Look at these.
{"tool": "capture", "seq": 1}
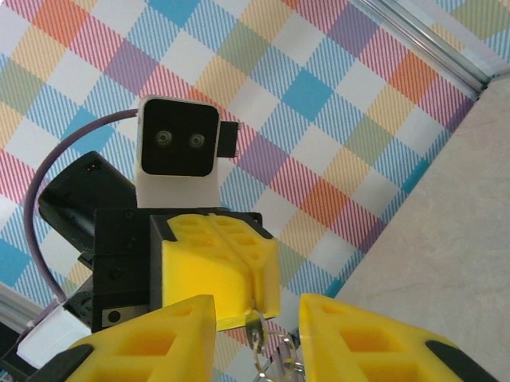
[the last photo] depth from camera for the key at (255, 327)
~10.4 centimeters
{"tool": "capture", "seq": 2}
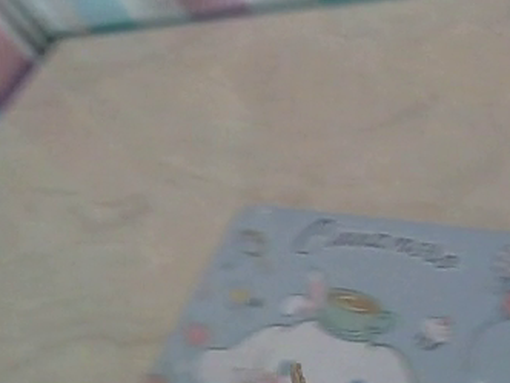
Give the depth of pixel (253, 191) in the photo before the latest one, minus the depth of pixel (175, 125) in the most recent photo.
15.0 centimeters
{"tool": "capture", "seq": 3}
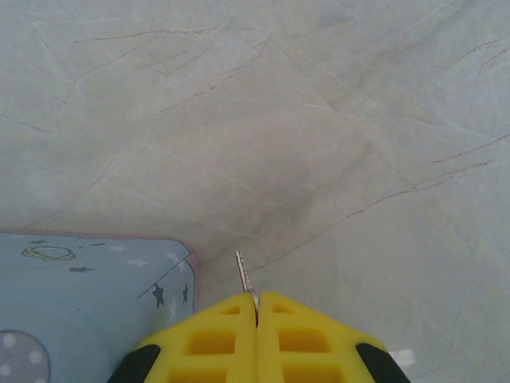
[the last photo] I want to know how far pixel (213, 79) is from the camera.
~13.0 centimeters
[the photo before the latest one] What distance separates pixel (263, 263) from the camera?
~30.4 centimeters
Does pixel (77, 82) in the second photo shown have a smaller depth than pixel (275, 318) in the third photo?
no
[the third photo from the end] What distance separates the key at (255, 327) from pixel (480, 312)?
~39.6 centimeters
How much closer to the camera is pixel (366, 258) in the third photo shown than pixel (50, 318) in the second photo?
35.0 centimeters
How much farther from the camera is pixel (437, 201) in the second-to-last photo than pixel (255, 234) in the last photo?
24.2 centimeters
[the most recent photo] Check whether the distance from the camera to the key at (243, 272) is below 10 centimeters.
no
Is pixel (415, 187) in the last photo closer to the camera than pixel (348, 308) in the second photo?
yes
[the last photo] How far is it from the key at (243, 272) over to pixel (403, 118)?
~9.0 centimeters
